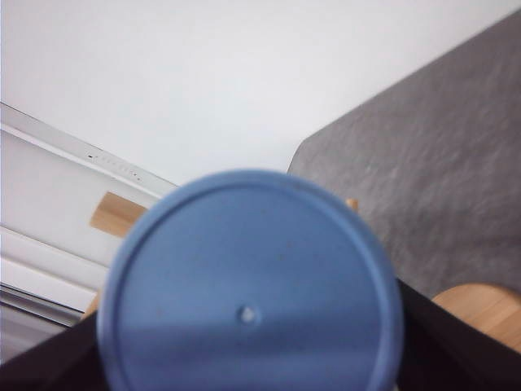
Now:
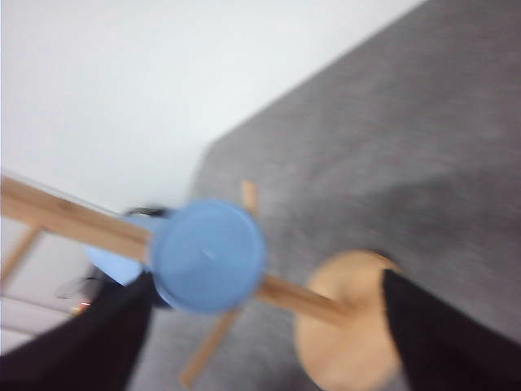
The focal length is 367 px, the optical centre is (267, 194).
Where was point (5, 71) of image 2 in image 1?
[117, 77]
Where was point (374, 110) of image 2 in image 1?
[499, 111]
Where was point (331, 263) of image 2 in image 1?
[443, 291]
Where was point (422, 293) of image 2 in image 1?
on the gripper
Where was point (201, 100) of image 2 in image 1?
[294, 99]
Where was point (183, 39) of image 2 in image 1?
[279, 39]
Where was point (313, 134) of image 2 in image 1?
[419, 137]
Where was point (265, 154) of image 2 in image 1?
[362, 156]
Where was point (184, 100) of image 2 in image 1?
[277, 100]
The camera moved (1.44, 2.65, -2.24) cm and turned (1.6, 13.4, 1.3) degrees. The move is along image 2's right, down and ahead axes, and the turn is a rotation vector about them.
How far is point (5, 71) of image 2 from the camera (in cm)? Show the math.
Match in image 1: (117, 77)
Lens distortion: small
Without the rotation = (117, 77) rotated by (-1.6, -13.4, -1.3) degrees = (3, 78)
Disparity in y = 78 − 71 = 7 px, too small to triangulate
Depth ≈ 92.3 cm
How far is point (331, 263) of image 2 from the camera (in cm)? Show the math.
Match in image 1: (443, 291)
Lens distortion: small
Without the rotation = (443, 291) rotated by (-1.6, -13.4, -1.3) degrees = (349, 291)
Disparity in y = 291 − 263 = 28 px
Pixels from centre = 291 − 194 = 97 px
Depth = (focal length × move down − pixels from centre × move ahead) ÷ disparity = (367 × 2.65 − 97 × (-2.24)) ÷ 28 = (972.55 − (-217.28)) ÷ 28 = 1189.83 ÷ 28 = 42.5 cm
